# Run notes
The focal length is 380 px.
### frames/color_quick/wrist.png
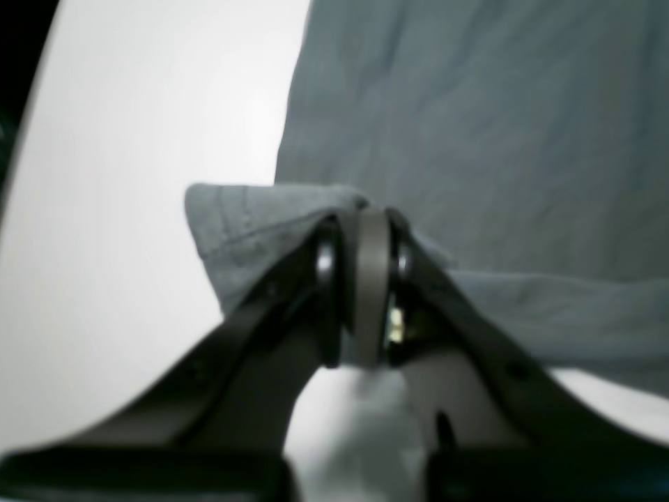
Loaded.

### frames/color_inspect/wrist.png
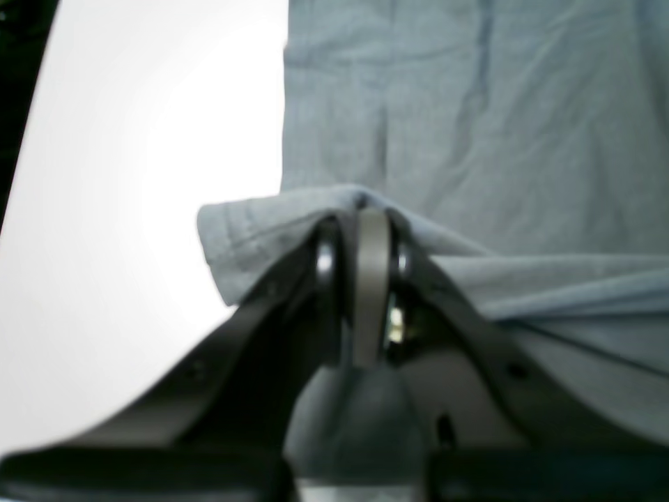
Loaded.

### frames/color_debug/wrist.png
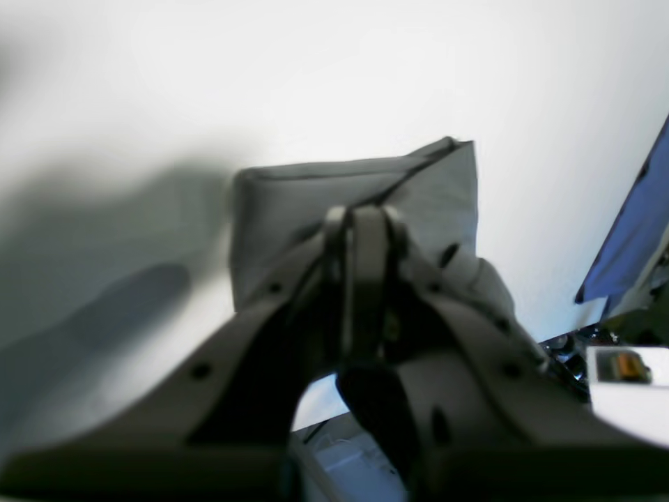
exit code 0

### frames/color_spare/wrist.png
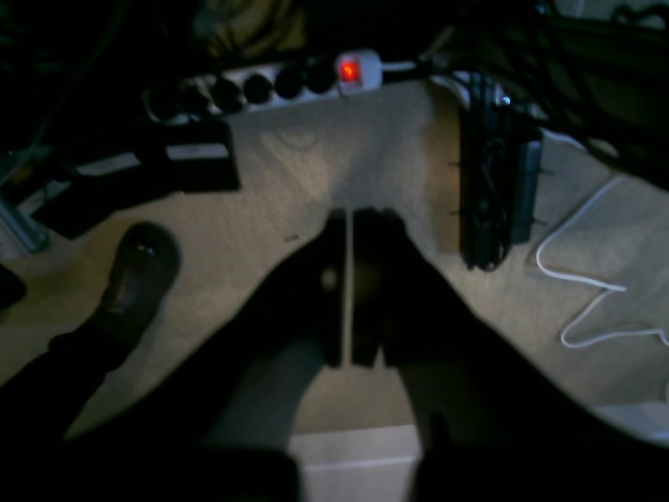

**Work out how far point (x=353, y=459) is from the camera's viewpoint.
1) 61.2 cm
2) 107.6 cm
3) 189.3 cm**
2)

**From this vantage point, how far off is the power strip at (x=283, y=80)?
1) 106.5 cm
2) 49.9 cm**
2)

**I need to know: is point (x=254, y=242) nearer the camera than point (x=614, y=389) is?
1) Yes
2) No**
1)

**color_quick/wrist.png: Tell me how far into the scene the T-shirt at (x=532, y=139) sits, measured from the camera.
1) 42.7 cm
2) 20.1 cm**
2)

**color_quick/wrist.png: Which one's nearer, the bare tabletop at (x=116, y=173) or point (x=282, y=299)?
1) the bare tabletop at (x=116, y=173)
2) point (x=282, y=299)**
2)

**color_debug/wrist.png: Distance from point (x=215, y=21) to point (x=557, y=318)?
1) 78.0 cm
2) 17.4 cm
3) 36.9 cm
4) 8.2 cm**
1)

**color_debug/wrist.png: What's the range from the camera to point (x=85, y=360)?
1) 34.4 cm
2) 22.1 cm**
2)

